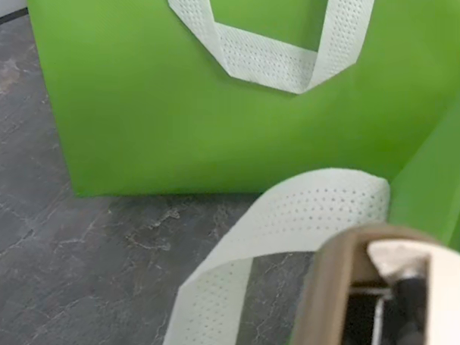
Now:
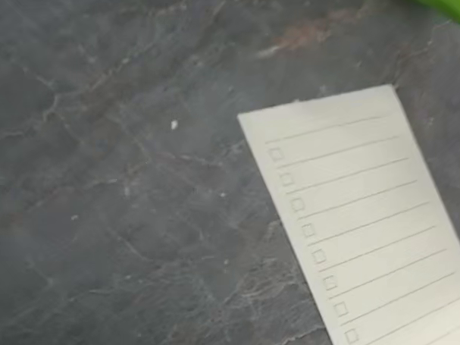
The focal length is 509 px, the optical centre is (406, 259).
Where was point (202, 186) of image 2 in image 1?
hidden
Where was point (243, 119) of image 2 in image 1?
hidden
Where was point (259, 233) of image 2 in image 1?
out of view
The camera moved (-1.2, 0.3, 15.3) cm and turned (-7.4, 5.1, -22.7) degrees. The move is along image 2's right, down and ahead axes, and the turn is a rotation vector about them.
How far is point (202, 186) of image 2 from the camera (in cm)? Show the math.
In image 1: hidden, so can't triangulate
Depth by eye ≈ 17.7 cm
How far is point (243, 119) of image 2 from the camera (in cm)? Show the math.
In image 1: hidden, so can't triangulate
Depth by eye ≈ 19.0 cm
